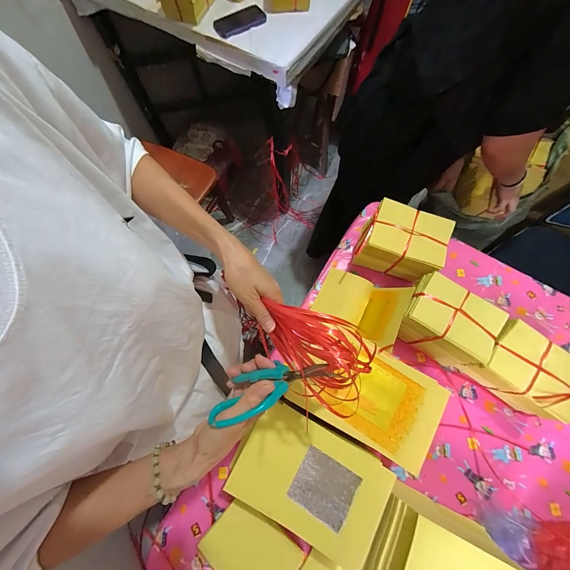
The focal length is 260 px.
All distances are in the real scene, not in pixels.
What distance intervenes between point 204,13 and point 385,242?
940mm

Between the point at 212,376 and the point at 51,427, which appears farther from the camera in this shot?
the point at 212,376

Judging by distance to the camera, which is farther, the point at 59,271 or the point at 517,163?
the point at 517,163

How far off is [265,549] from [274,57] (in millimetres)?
1182

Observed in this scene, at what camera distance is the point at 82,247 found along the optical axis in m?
0.19

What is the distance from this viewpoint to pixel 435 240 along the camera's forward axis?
1.834 feet

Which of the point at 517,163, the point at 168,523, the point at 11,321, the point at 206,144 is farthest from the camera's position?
the point at 206,144

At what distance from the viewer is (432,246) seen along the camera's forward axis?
0.56m

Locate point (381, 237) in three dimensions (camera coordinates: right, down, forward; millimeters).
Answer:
(208, -102, 568)

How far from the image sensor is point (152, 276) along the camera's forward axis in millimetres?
243

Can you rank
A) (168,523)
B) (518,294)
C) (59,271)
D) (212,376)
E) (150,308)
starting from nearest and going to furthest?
(59,271), (150,308), (212,376), (168,523), (518,294)

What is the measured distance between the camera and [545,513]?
52.4 cm

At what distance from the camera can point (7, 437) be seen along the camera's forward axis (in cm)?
15.7

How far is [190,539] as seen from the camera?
50.5cm

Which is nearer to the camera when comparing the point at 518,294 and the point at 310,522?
the point at 310,522

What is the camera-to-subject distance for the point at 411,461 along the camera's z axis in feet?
1.46

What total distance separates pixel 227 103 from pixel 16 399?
5.370ft

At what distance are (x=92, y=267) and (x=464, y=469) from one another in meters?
0.74

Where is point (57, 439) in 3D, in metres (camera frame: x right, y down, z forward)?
(-0.155, 0.105, 0.179)

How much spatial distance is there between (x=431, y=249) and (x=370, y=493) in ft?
1.54

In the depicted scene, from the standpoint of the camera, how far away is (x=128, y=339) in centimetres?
23.3

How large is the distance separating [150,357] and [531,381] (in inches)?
25.16

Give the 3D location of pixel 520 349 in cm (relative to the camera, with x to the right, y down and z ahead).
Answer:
(44.7, 12.2, 50.0)
